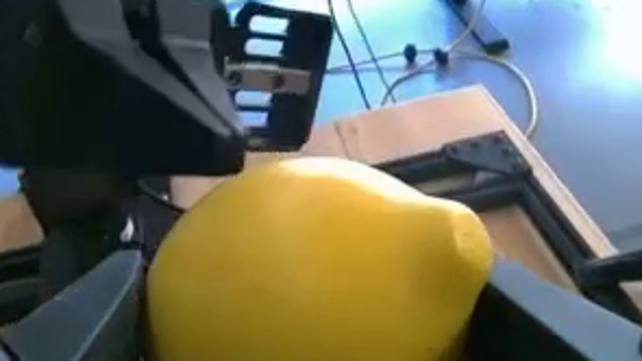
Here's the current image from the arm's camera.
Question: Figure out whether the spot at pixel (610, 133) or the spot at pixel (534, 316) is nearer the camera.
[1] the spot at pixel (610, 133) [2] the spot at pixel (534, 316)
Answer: 2

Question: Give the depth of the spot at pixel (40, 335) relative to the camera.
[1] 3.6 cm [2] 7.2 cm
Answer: 2

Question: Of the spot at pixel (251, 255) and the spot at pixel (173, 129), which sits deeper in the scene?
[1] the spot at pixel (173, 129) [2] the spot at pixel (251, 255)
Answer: 1

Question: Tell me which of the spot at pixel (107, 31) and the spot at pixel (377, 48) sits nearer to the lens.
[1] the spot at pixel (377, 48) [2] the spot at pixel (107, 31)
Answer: 2

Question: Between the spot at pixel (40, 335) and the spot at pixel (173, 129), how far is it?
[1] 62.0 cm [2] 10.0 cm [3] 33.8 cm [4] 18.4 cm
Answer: 2

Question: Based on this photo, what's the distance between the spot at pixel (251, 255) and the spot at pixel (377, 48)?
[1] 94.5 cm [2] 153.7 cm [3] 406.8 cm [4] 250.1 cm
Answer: 4

